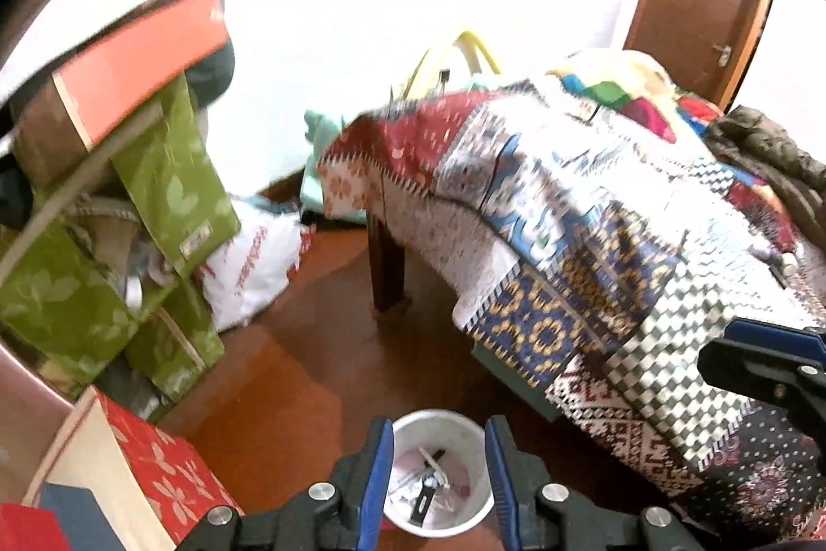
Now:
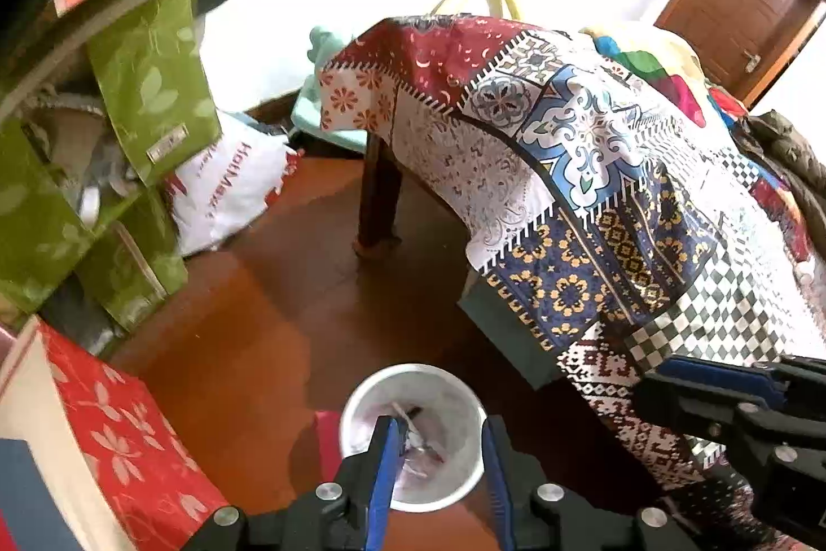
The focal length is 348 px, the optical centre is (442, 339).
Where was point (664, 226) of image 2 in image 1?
[623, 260]
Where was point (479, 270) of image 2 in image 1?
[463, 328]
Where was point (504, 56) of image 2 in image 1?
[462, 137]
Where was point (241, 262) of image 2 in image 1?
[271, 334]
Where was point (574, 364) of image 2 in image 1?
[561, 394]
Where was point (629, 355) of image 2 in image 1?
[608, 379]
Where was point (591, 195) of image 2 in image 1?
[550, 247]
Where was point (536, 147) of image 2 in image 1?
[495, 218]
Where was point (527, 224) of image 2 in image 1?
[498, 284]
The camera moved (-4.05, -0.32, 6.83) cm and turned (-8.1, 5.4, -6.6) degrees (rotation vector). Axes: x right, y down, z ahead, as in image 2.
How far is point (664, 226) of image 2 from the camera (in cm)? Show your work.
Same point in image 1: (623, 260)
Lens distortion: too large to triangulate
Depth: about 28.5 cm
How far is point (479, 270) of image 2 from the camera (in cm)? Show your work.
Same point in image 1: (463, 328)
Lens distortion: small
Corrected for the turn = (463, 328) rotated by (8.1, -5.4, 6.6) degrees = (434, 279)
Parallax in x = 434 - 479 = -45 px
Pixels from centre = 434 - 442 = -8 px
Depth = (focal length * move right - pixels from centre * move ahead) / parallax = (348 * (-4.05) - (-8) * 6.83) / (-45) = (-1409.4 - (-54.64)) / (-45) = -1354.76 / (-45) = 30.1 cm
